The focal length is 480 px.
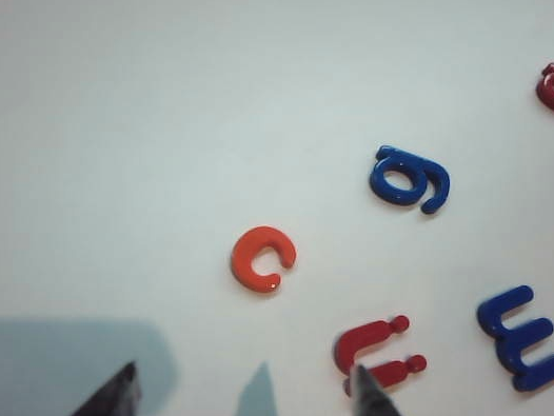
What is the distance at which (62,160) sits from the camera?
0.612 feet

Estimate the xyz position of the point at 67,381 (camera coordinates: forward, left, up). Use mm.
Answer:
(158, 67, -56)

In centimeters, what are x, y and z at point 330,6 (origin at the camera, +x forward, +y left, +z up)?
(23.2, -2.6, 9.9)

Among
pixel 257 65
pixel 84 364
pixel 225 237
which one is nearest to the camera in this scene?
pixel 84 364

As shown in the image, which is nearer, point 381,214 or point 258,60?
point 381,214

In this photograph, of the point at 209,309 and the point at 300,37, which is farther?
the point at 300,37

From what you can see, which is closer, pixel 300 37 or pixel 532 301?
pixel 532 301

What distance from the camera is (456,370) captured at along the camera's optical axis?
17.1 centimetres

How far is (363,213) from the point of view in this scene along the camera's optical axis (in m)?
0.191

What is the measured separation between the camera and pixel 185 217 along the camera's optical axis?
18.3cm

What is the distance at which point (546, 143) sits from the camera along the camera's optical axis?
213 mm

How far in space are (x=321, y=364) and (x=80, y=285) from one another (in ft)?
0.288

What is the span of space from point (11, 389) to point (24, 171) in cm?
7.7

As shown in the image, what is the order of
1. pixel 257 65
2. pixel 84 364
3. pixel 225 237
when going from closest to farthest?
1. pixel 84 364
2. pixel 225 237
3. pixel 257 65

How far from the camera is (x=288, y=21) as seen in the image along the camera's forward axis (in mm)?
226

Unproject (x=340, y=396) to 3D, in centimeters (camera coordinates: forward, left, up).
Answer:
(16.4, -2.2, -6.4)

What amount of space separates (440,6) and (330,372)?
0.614ft

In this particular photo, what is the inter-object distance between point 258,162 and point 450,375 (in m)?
0.107

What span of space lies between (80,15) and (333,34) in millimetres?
115

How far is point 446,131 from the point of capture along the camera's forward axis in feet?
0.690

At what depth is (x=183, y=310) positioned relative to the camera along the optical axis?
170mm

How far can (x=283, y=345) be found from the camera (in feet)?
0.552

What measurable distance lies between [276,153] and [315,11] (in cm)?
8.2
